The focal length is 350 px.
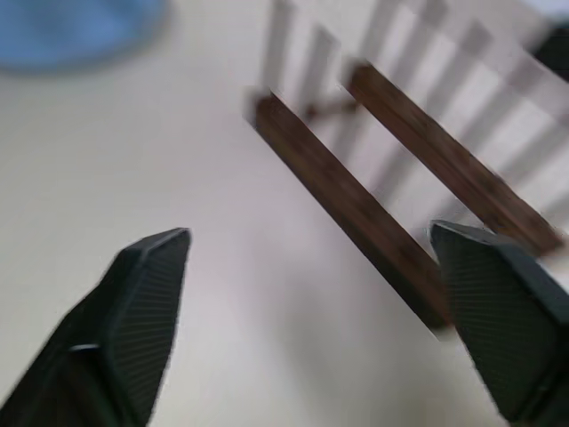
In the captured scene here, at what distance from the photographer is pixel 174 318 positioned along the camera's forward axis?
86 mm

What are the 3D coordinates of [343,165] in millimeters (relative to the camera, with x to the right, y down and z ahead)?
(48, -36, 262)

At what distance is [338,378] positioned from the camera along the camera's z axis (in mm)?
181

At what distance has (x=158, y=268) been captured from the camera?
0.077 m

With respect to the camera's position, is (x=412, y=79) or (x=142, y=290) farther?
(x=412, y=79)

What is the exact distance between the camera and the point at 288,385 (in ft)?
0.577

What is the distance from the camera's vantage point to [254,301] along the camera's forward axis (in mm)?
195

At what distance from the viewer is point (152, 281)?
7.3 cm

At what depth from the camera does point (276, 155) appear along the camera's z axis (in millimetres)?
259

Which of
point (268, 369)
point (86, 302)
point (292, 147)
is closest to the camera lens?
point (86, 302)

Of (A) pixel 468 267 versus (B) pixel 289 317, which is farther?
(B) pixel 289 317

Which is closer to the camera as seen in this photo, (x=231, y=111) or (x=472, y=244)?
(x=472, y=244)

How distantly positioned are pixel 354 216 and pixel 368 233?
0.014 metres

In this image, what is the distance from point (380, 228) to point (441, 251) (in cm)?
12.2

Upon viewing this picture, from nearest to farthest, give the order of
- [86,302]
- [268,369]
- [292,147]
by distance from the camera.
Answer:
1. [86,302]
2. [268,369]
3. [292,147]

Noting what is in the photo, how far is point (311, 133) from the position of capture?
0.250 meters

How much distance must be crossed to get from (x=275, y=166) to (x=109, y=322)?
0.203 meters

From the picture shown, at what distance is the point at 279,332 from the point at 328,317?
0.098 feet

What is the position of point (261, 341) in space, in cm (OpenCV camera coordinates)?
(-0.9, 6.7, 18.5)

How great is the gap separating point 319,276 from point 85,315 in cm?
16.3

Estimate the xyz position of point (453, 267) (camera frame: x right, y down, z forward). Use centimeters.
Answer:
(4.5, 1.4, 8.9)

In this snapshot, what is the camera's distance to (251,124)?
271mm

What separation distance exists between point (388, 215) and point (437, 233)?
0.124m
